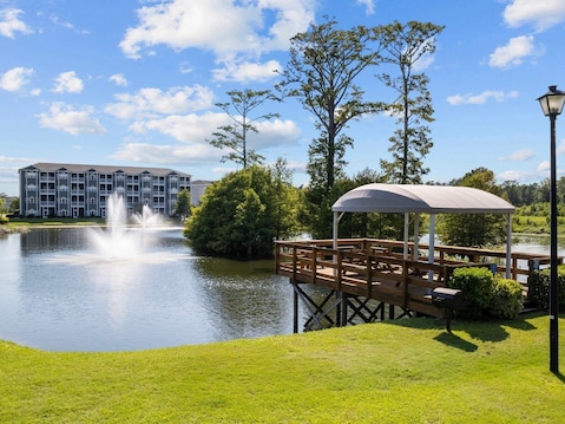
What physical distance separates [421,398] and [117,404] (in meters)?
4.09

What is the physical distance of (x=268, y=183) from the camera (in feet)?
146

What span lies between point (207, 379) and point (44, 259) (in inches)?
1263

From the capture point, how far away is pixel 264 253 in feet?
137

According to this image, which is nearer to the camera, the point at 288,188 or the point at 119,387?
the point at 119,387

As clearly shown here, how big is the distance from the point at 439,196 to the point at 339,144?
24.9 meters

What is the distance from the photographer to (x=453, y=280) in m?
10.2

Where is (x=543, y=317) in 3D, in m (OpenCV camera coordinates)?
(5.86, 2.36, 10.39)

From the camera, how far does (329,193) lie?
3455cm

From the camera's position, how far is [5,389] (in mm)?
6758

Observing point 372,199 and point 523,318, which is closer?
point 523,318

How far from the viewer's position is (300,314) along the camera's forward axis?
59.1 ft

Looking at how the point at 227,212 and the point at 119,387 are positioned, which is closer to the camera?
the point at 119,387

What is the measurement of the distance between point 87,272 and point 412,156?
22.2 m

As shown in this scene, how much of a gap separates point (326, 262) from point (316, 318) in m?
2.07

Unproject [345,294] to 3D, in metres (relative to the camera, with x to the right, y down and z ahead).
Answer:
(1.79, 2.36, 13.23)

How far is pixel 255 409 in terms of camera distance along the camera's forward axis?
6.02m

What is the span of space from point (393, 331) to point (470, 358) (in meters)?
1.94

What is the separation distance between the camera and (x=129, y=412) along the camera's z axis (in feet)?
19.4

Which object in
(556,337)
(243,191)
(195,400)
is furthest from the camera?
(243,191)

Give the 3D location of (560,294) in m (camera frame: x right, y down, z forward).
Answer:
(6.48, 1.92, 10.76)

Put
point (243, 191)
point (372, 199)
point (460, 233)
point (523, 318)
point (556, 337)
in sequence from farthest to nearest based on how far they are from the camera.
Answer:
1. point (243, 191)
2. point (460, 233)
3. point (372, 199)
4. point (523, 318)
5. point (556, 337)

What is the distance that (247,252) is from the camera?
41.6 meters
